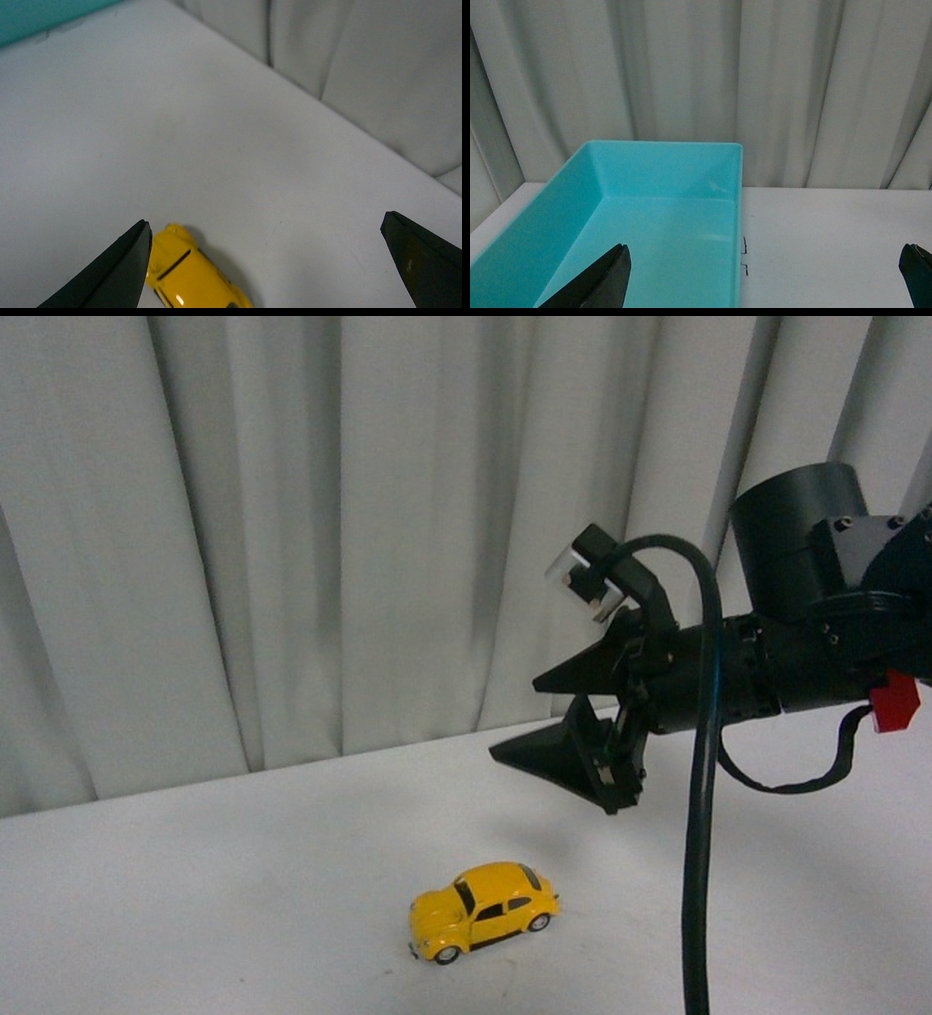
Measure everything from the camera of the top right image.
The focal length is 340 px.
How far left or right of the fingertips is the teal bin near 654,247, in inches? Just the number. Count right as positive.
-4.4
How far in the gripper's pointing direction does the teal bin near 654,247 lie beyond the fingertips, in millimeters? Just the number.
274
